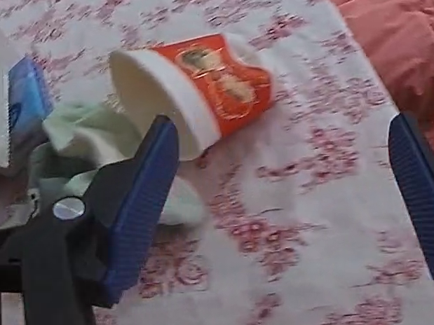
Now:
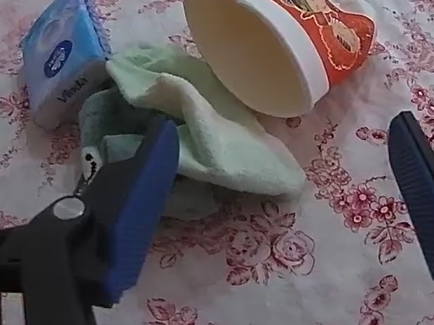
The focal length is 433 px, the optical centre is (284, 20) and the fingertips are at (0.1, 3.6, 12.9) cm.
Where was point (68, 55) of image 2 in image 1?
[18, 115]
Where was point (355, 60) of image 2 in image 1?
[251, 108]
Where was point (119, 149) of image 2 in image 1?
[49, 188]
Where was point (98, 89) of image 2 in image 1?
[41, 142]
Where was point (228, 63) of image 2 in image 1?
[141, 117]
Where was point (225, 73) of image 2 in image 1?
[141, 125]
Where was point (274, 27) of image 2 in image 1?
[166, 87]
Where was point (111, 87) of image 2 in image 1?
[48, 141]
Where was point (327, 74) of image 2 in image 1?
[218, 124]
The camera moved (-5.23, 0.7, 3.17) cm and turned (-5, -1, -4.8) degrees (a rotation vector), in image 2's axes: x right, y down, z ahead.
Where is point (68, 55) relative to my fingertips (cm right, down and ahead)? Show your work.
Same point in image 1: (18, 115)
Lens distortion: too large to triangulate
Depth ≈ 19.6 cm
Right of the camera ≈ -10.8 cm
Down from the camera ≈ 1.7 cm
Offset = (right, down, depth) − fingertips = (-10.8, 1.7, 19.6) − (0.1, 3.6, 12.9) = (-10.9, -1.9, 6.7) cm
Between the fingers? no
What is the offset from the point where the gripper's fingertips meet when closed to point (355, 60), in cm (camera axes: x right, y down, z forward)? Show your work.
Same point in image 1: (251, 108)
Lens distortion: small
Corrected for the turn = (251, 108) rotated by (5, 1, 4.8) degrees = (253, 67)
Disparity in x = 253 − 355 = -102 px
Pixels from centre = 253 − 284 = -31 px
Depth = (focal length × move right − pixels from centre × move ahead) ÷ disparity = (433 × (-5.23) − (-31) × 3.17) ÷ (-102) = (-2264.59 − (-98.27)) ÷ (-102) = -2166.32 ÷ (-102) = 21.2 cm
Right of the camera = (x − centre x) × depth ÷ focal length = (355 − 284) × 21.2 ÷ 433 = 3.5 cm
Down from the camera = (y − centre y) × depth ÷ focal length = (60 − 20) × 21.2 ÷ 433 = 2.0 cm
Offset = (right, down, depth) − fingertips = (3.5, 2.0, 21.2) − (0.1, 3.6, 12.9) = (3.4, -1.6, 8.3) cm
Between the fingers? no
